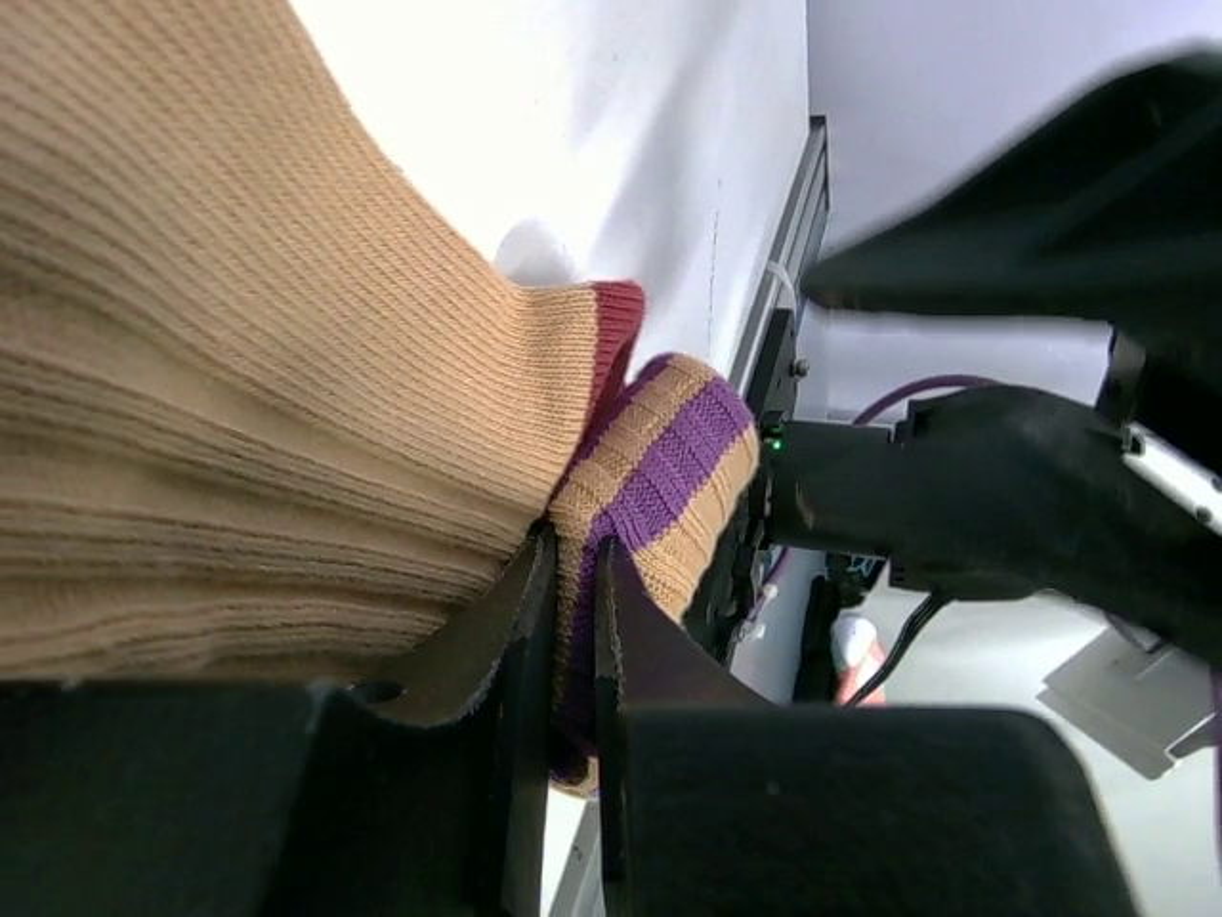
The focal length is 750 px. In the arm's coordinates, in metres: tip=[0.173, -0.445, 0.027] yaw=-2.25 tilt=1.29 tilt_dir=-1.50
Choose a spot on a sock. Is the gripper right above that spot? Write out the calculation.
Sock: at (291, 421)
Going straight down, the gripper lands at: (578, 552)
Error right in the image ~ -0.065 m
Error up in the image ~ 0.033 m
Image right, in the arm's axes = (cos(yaw), sin(yaw)) = (cos(-2.25), sin(-2.25)) = (-0.628, -0.778)
Image up, in the arm's axes = (-sin(yaw), cos(yaw)) = (0.778, -0.628)
Move = error right * image right + error up * image up = -0.065 * (-0.628, -0.778) + 0.033 * (0.778, -0.628) = (0.066, 0.030) m
Target = tip + move = (0.173, -0.445) + (0.066, 0.030) = (0.239, -0.415) m
Length of the move = sqrt(0.066**2 + 0.030**2) = 0.072 m
Lined up (within 0.02 m)? 0.072 >= 0.02, so no
